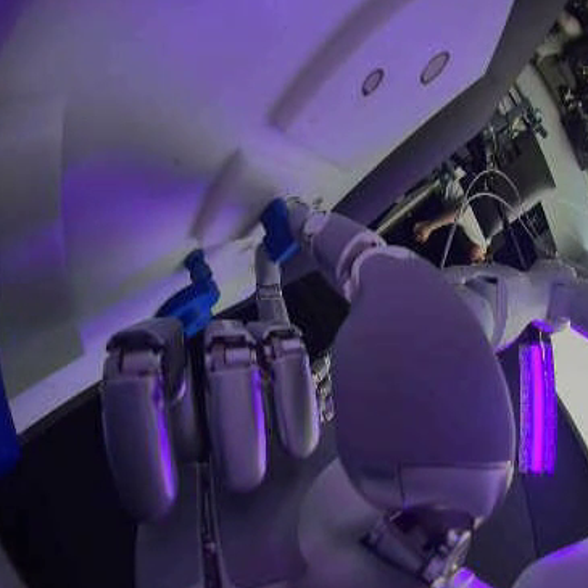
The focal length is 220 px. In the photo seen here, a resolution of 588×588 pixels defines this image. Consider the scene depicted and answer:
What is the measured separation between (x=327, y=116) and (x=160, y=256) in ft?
0.342

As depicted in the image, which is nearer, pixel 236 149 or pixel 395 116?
pixel 236 149

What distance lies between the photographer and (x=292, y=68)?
0.063 meters

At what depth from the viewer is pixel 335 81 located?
73mm

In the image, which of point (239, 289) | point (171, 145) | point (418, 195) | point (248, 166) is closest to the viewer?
point (171, 145)

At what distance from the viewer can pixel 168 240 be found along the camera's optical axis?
103 mm

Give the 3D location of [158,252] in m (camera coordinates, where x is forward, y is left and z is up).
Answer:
(0.103, 0.072, 0.018)

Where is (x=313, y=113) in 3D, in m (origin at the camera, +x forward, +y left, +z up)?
(0.084, -0.007, 0.064)

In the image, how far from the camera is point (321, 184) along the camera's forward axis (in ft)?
0.503

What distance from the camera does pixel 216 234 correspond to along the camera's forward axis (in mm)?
119

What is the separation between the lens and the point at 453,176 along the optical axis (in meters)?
0.967

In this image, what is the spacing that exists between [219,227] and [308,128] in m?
0.063

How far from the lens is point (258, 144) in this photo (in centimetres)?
8.8

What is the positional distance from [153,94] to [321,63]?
0.059m

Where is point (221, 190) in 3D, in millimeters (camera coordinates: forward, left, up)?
(97, 35, 39)

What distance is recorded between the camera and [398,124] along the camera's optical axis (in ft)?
0.441

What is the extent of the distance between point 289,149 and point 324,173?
0.047m

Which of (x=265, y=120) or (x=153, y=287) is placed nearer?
(x=265, y=120)

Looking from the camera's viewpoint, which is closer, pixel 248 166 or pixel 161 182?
pixel 161 182

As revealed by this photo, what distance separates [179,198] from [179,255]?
0.042 metres

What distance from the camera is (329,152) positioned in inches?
4.75

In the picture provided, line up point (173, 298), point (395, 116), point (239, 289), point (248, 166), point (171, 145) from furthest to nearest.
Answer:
1. point (239, 289)
2. point (173, 298)
3. point (395, 116)
4. point (248, 166)
5. point (171, 145)

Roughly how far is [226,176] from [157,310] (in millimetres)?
110
